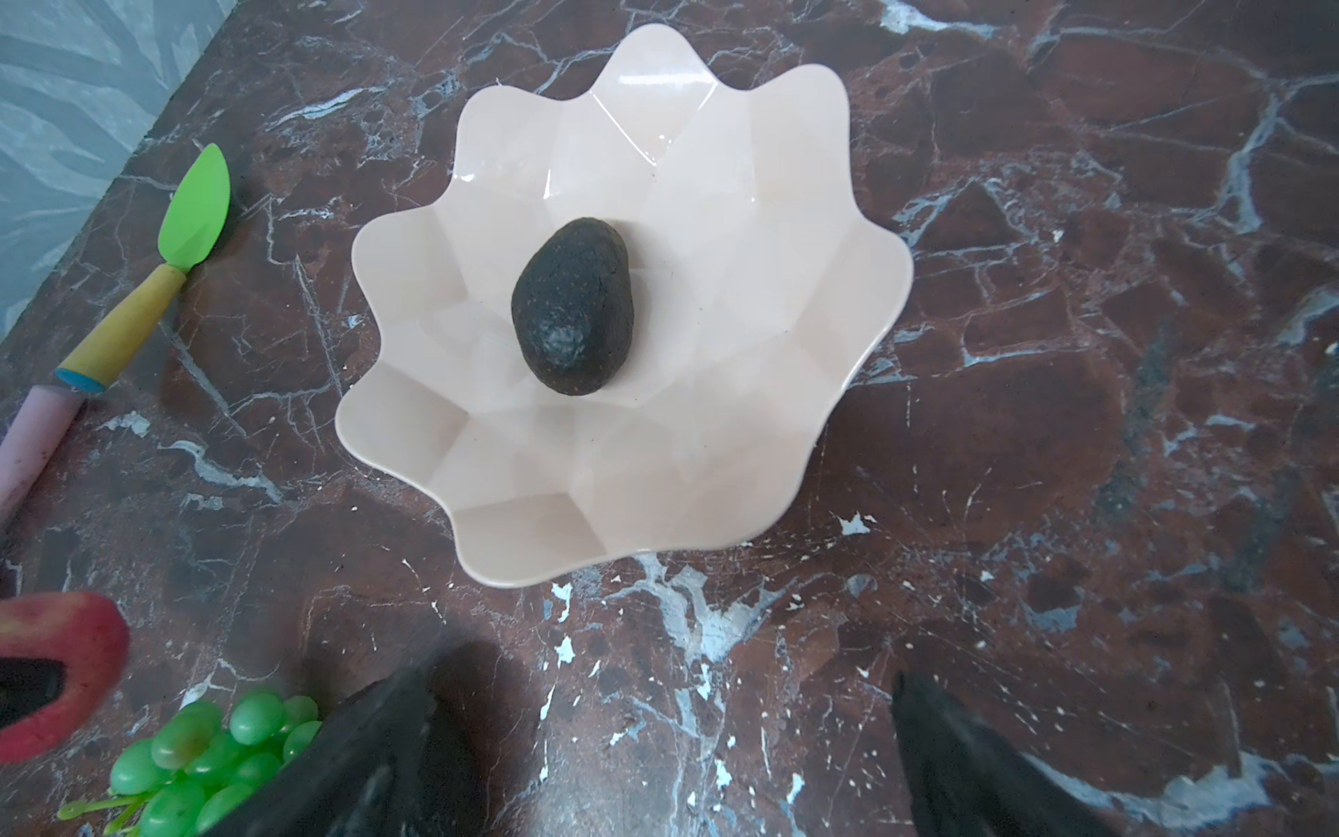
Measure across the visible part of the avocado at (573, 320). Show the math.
True size ~ 7.9 cm
Edge pixels: (563, 227), (581, 394)
Size in pixels = sqrt((581 - 563)**2 + (394 - 227)**2) = 168 px
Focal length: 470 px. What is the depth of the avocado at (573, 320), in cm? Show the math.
Depth = focal length * true size / size in pixels = 470 * 7.9 / 168 = 22.1 cm
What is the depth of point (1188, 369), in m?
0.197
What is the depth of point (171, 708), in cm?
26.2
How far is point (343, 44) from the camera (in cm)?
43.3
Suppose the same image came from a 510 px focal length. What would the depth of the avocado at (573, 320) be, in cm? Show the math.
Depth = focal length * true size / size in pixels = 510 * 7.9 / 168 = 24.0 cm
